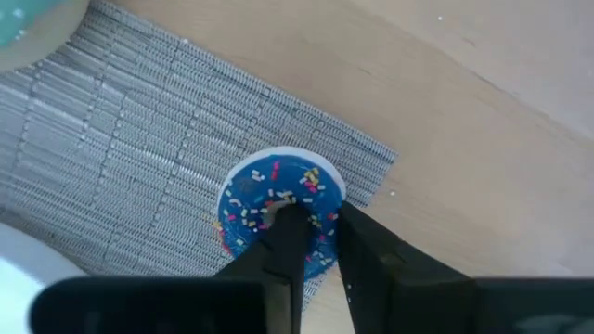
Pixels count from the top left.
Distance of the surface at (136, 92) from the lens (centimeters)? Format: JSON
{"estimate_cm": 11}
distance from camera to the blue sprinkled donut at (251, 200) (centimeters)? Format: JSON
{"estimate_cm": 10}
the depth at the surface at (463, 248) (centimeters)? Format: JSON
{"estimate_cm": 13}
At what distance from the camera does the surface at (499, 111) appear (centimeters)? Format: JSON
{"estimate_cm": 11}
